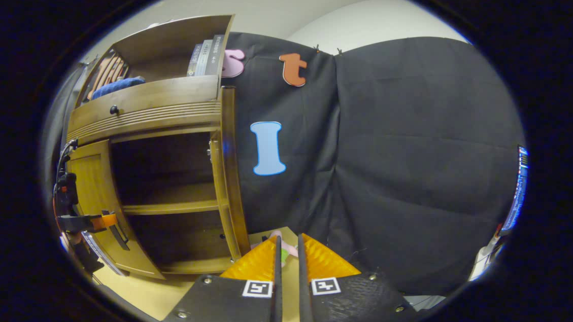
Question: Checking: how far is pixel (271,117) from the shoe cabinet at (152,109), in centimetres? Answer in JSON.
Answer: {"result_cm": 64.0}

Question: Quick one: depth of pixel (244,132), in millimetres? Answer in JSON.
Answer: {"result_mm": 804}

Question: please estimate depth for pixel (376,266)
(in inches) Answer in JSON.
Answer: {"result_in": 28.0}

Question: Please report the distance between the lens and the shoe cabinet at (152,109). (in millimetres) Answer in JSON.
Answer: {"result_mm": 259}

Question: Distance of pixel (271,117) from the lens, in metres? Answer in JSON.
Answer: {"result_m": 0.845}

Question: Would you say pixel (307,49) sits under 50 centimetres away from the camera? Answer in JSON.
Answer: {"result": false}

